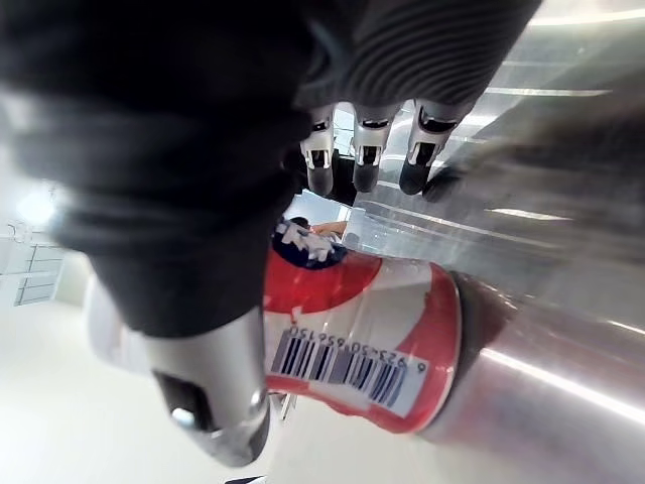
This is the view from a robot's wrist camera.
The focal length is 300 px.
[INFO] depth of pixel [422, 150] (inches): 5.5
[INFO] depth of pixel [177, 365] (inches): 2.7
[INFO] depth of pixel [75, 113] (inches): 1.7
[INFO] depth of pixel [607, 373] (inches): 3.0
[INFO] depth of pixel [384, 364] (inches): 3.8
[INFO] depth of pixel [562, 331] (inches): 3.6
